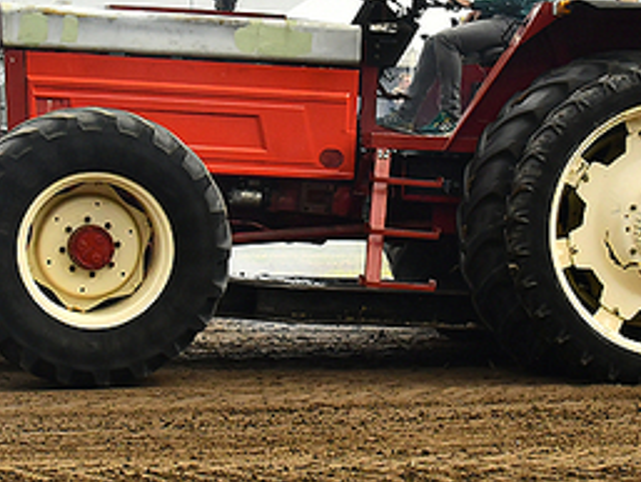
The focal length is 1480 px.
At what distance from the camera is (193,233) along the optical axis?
523 cm

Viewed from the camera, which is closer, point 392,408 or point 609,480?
point 609,480

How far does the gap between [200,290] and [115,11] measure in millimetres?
1296

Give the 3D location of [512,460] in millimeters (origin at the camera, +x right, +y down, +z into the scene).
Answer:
(547, 623, 4254)

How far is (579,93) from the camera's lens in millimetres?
5403

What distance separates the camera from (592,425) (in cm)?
473

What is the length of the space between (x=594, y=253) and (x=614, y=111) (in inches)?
20.9

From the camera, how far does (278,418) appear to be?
490 cm

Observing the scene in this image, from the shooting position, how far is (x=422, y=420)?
15.8ft

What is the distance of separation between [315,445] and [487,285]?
48.5 inches

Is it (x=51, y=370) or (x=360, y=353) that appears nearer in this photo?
(x=51, y=370)

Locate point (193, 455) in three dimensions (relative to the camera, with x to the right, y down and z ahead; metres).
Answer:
(-0.37, 0.62, 4.31)

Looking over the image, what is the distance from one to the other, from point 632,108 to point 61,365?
2274mm

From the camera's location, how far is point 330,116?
587 cm

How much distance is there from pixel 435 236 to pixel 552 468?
181 centimetres

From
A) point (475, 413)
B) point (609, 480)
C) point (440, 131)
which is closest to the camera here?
point (609, 480)

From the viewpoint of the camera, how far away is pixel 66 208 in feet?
17.3

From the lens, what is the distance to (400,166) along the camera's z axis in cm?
596

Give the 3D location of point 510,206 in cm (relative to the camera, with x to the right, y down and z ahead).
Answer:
(68, -13, 534)

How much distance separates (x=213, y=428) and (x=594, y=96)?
1876 mm

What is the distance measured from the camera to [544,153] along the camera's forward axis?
17.5ft

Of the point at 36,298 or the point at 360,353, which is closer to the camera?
the point at 36,298

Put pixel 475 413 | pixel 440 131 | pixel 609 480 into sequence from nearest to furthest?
pixel 609 480 → pixel 475 413 → pixel 440 131
